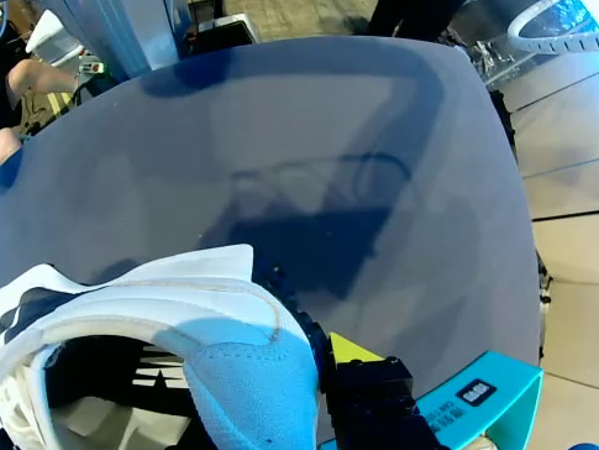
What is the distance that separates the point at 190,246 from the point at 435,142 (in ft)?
1.343

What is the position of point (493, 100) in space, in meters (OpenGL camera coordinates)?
(1.512, 1.004, -1.467)

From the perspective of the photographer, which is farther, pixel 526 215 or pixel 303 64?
pixel 526 215

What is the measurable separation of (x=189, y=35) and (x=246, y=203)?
2.814ft

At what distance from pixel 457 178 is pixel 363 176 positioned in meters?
0.185

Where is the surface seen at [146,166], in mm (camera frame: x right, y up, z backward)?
(-208, 81, -305)

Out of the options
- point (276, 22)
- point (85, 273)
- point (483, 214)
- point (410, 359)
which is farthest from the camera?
point (276, 22)

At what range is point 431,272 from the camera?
0.360 m

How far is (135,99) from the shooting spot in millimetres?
309

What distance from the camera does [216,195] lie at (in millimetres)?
319

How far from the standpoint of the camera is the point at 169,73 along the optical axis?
0.321 meters

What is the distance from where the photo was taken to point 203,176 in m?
0.318

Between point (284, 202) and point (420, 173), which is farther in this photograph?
point (420, 173)

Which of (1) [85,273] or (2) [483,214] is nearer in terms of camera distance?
(1) [85,273]

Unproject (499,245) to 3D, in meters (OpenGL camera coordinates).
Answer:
(0.384, -0.036, -0.395)

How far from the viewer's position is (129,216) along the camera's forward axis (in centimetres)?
29.5

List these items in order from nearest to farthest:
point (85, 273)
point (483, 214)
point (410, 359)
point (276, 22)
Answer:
point (85, 273)
point (410, 359)
point (483, 214)
point (276, 22)

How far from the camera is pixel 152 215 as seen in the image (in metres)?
0.302

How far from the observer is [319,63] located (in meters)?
0.363

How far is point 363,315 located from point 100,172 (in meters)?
0.428

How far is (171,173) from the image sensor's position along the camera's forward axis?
0.311 m

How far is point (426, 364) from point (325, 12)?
185.1cm

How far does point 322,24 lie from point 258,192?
1.523 m
